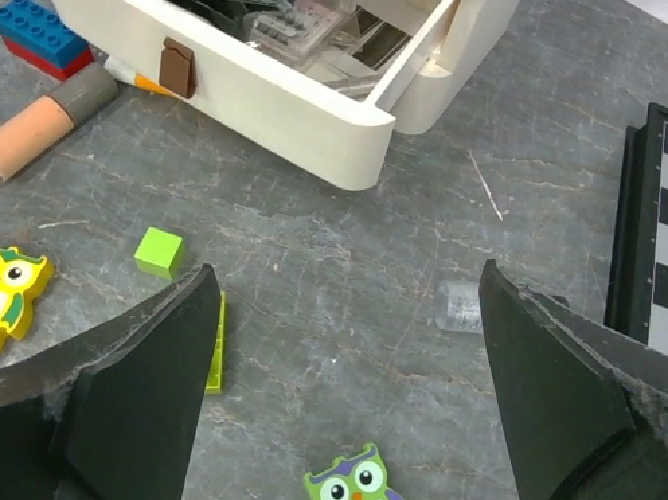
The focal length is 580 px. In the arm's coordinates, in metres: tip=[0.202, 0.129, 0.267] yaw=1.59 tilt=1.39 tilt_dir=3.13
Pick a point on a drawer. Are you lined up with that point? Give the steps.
Drawer: at (327, 131)
Going straight down, the gripper lands at: (296, 431)
Offset right in the picture ≈ 0.004 m
Offset up in the picture ≈ 0.145 m
Picture right, in the arm's axes = (cos(yaw), sin(yaw)) = (cos(1.59), sin(1.59)) = (-0.019, 1.000)
Picture up, in the arm's axes = (-sin(yaw), cos(yaw)) = (-1.000, -0.019)
Move = offset right × picture right + offset up × picture up = 0.004 × (-0.019, 1.000) + 0.145 × (-1.000, -0.019) = (-0.145, 0.001) m
New position = tip + move = (0.202, 0.129) + (-0.145, 0.001) = (0.057, 0.130) m
Length of the move = √((-0.145)² + 0.001²) = 0.145 m
Lined up (within 0.02 m)? 0.145 ≥ 0.02, so no
